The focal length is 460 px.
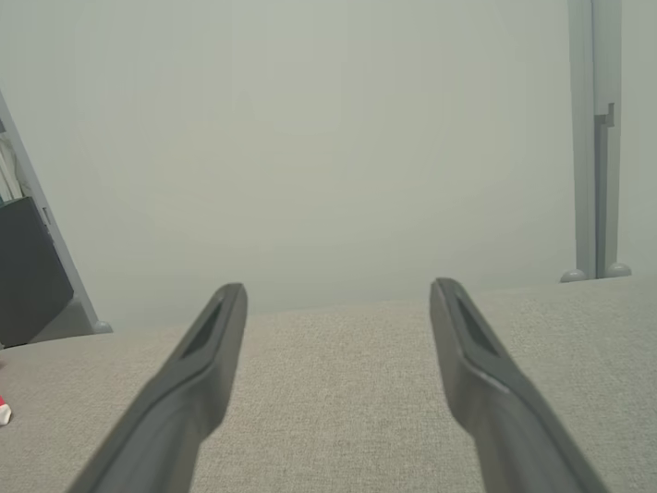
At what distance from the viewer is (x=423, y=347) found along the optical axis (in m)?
0.404

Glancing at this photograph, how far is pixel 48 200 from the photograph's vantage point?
894mm

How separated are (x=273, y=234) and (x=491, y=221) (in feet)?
1.246

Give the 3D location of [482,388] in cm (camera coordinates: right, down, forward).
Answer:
(2.6, 2.4, 7.6)

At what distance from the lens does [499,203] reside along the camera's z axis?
741mm

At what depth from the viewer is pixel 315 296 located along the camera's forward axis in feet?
2.834

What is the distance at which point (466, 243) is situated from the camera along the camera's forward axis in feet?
2.544

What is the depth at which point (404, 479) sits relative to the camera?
10.70 inches

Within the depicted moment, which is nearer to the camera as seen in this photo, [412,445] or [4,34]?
[412,445]

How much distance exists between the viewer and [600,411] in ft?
0.956

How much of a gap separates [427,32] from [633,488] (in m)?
0.623

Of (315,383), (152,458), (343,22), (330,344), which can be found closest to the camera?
(152,458)

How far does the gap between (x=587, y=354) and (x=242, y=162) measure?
61.3 cm

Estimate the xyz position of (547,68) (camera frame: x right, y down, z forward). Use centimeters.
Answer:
(31.8, -25.8, 66.1)

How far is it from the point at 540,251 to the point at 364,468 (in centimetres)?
59.1

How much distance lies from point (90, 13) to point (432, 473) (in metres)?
0.841

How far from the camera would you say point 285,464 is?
0.989ft

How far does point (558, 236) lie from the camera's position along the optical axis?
743 millimetres

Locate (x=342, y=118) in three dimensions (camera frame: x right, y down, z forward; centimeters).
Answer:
(2.2, -20.5, 74.0)

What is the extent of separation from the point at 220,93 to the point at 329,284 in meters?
0.381

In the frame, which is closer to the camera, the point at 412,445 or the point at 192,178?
the point at 412,445

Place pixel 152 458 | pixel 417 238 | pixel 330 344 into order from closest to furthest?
pixel 152 458, pixel 330 344, pixel 417 238

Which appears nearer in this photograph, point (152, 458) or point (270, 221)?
point (152, 458)
